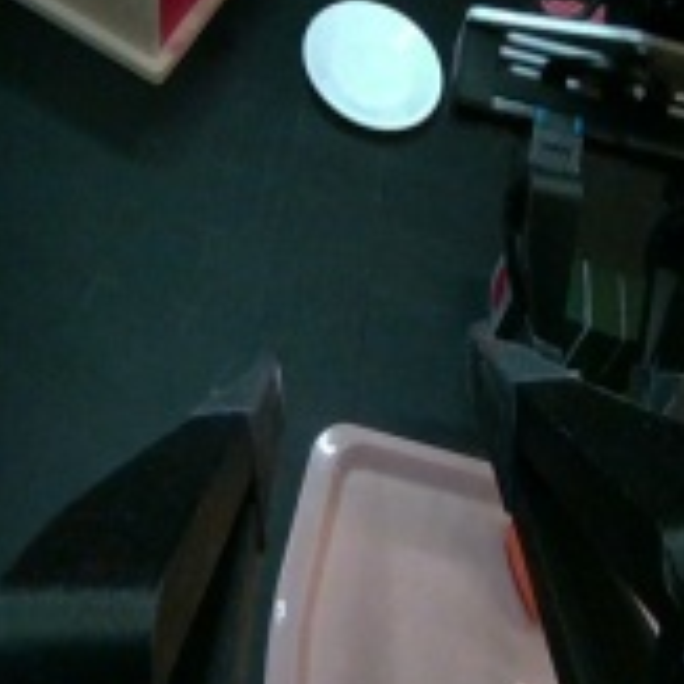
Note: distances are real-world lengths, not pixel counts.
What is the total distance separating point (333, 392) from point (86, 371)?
12.8 cm

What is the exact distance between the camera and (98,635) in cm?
7.2

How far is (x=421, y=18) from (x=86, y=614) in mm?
476

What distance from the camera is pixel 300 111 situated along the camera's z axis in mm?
434

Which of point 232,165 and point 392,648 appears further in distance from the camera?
point 232,165

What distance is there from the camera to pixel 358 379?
36.5 centimetres

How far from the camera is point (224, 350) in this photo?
1.177 ft

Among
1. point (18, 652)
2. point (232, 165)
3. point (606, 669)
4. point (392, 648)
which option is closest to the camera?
point (18, 652)

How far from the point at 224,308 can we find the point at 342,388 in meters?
0.073

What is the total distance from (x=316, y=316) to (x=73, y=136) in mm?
170

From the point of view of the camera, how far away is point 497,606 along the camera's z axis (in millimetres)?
324

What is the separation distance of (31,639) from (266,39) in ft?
1.391

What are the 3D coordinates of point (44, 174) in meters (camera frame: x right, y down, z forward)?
(-0.173, -0.073, 0.382)

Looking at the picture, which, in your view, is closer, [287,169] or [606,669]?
[606,669]

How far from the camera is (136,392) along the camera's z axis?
0.341 m

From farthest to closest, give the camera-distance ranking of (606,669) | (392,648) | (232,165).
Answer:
(232,165) → (392,648) → (606,669)

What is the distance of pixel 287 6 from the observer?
471mm

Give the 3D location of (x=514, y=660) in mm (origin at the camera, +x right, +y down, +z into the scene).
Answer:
(81, 113, 316)

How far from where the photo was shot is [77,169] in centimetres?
38.8

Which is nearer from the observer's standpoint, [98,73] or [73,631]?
[73,631]

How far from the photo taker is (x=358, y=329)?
14.86 inches

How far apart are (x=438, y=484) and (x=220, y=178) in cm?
19.0

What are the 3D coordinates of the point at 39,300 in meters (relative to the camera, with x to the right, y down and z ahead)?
(-0.159, -0.017, 0.352)
